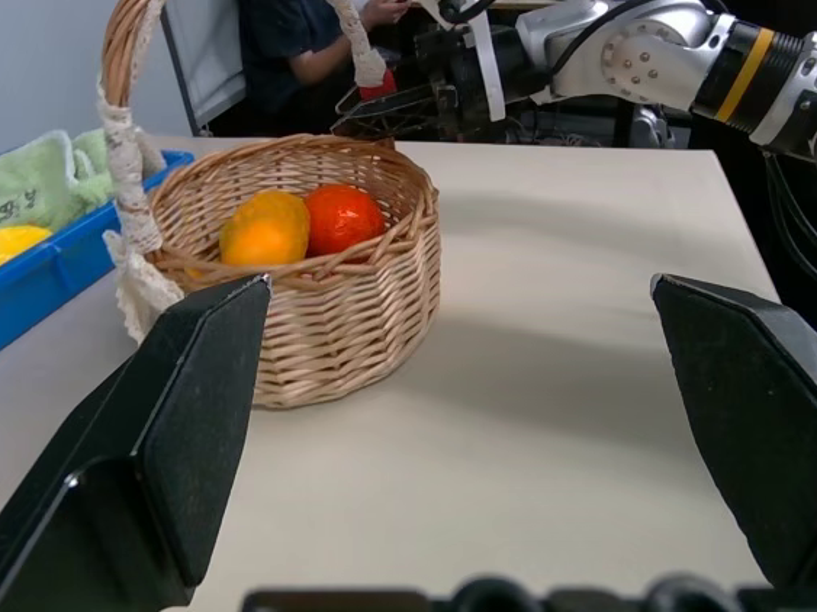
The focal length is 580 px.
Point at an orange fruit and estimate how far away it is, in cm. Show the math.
Pixel: (347, 216)
Edge pixels: (311, 222), (380, 211)
Span in pixels = sqrt((380 - 311)^2 + (222 - 211)^2) = 70 px
Real span: about 5.0 cm
Depth = focal length * real span / span in pixels = 580 * 5.0 / 70 = 41.4 cm
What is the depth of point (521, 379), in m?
0.36
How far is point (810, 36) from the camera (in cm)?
30.9
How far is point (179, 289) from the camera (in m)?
0.32
